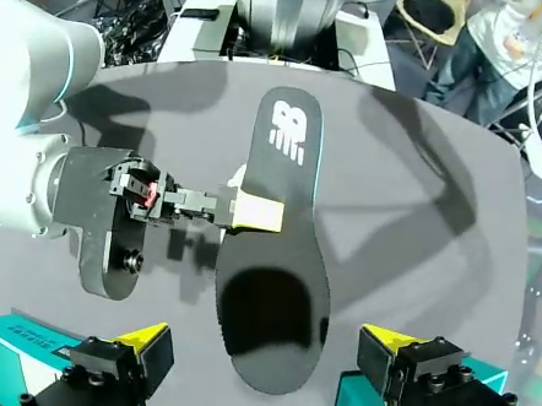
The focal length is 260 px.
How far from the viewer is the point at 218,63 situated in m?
0.503

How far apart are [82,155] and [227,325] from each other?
17.2 centimetres

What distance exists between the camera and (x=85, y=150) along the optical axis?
16.1 cm

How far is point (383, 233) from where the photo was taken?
1.499ft

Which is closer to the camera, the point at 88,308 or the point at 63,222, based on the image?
the point at 63,222

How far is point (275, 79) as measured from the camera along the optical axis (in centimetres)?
50.4

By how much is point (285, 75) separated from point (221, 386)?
0.625 m

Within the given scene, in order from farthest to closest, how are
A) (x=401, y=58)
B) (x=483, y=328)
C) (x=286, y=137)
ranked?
(x=401, y=58) → (x=483, y=328) → (x=286, y=137)

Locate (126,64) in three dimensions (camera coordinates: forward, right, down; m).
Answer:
(1.199, -0.837, -0.844)

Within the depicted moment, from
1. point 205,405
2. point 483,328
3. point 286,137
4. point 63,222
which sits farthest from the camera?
point 483,328

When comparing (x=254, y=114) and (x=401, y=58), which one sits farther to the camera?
(x=401, y=58)

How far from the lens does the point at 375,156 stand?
1.601 ft

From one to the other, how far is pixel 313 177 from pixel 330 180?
0.904 ft

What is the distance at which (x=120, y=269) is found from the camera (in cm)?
16.8

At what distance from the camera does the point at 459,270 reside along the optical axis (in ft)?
1.501

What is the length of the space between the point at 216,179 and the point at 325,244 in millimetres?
222

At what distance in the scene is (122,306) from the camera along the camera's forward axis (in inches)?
15.31

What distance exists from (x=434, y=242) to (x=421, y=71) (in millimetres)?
1682

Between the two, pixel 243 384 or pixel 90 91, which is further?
pixel 90 91

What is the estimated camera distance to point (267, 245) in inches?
7.48

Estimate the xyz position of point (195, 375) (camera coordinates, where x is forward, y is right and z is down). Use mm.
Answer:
(374, -138, 303)

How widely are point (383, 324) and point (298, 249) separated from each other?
1.172 feet

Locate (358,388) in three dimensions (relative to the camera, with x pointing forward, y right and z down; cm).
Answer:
(34.5, 15.2, 31.4)
